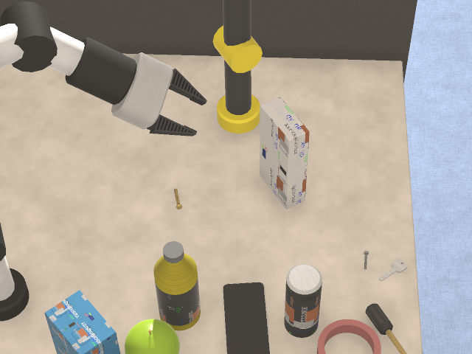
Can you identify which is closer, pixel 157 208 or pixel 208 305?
pixel 208 305

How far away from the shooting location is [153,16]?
1905 mm

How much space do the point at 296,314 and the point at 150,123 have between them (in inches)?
14.68

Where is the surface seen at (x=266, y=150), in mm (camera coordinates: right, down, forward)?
(51, -45, 1707)

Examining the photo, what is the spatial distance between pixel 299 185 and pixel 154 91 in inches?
15.97

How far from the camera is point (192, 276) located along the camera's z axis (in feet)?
4.951

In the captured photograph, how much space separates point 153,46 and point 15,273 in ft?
1.844

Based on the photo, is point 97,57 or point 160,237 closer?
point 97,57

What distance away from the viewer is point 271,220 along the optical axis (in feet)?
5.669

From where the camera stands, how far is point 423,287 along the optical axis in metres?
2.532

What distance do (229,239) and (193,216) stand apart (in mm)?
78

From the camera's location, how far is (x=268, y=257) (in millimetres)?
1681

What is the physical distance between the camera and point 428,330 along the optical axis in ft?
8.060

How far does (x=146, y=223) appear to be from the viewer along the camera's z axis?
1.728 meters

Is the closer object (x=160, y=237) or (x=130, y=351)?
(x=130, y=351)

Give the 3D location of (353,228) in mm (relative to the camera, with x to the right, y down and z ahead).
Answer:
(198, 86, 1715)

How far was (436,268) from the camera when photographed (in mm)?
2568
